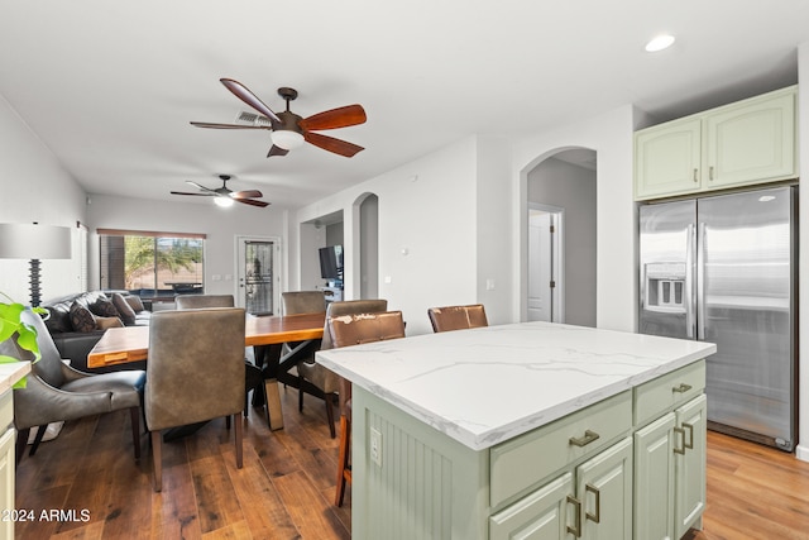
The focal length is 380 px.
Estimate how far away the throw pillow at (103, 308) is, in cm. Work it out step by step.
Endpoints: (89, 308), (118, 313)
True size ≈ 36.0 cm
Size in pixels = √((118 - 89)² + (313 - 308)²) = 29 px
Distance from the camera = focal length × true size / size in pixels = 380 × 36.0 / 29 = 471.7 cm
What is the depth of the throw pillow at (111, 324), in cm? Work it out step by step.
Endpoints: (95, 323), (122, 323)
True size ≈ 28.6 cm
Size in pixels = 122 - 95 = 27 px
Distance from the camera = focal length × true size / size in pixels = 380 × 28.6 / 27 = 402.5 cm
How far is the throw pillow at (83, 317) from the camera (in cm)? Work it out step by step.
Endpoints: (77, 302), (77, 332)
True size ≈ 26.8 cm
Size in pixels = 332 - 302 = 30 px
Distance from the camera = focal length × true size / size in pixels = 380 × 26.8 / 30 = 339.5 cm
